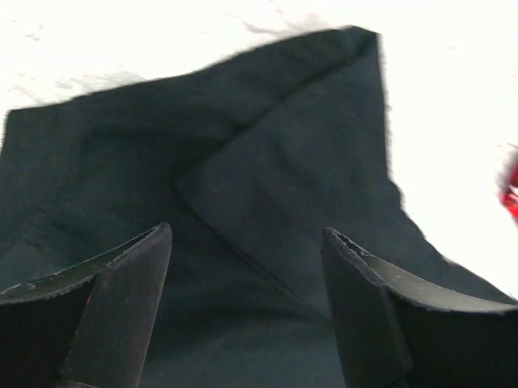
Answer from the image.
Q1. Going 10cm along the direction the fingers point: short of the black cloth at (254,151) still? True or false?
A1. False.

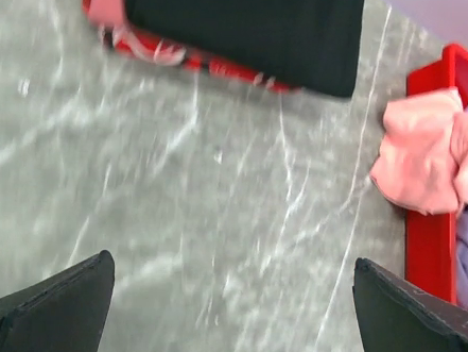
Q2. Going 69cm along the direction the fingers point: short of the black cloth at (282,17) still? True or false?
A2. False.

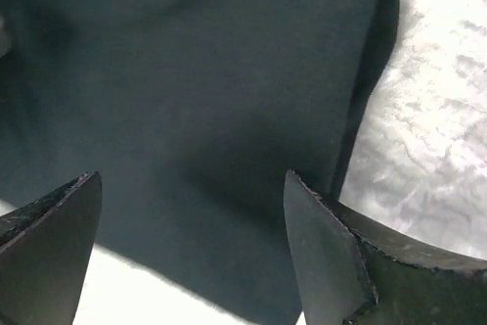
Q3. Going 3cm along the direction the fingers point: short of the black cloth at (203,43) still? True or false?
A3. True.

